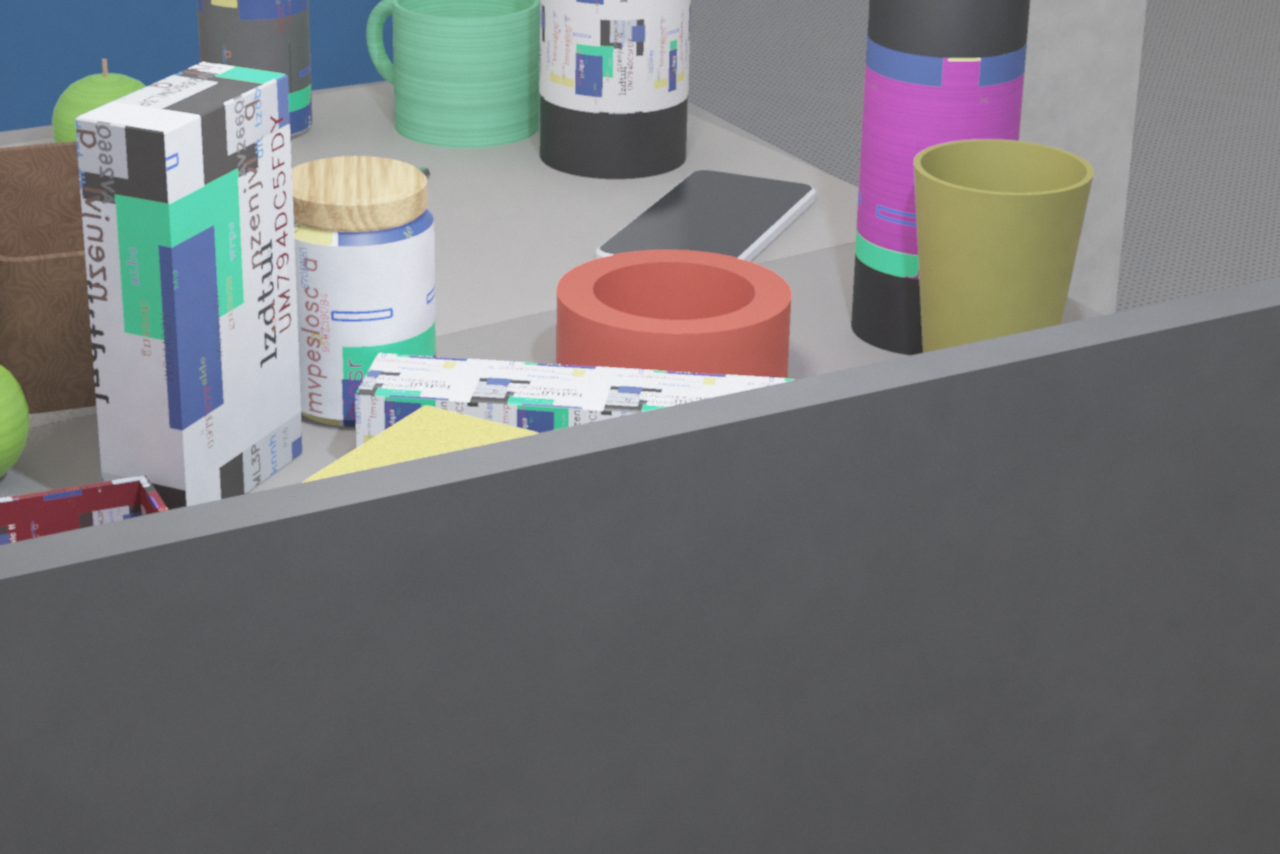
[request] Say the depth of the jar at [359, 275].
[reply] 110.8 centimeters
[request] Say the depth of the cup at [996, 237].
[reply] 112.4 centimeters
[request] Say the depth of the phone at [714, 216].
[reply] 139.2 centimeters
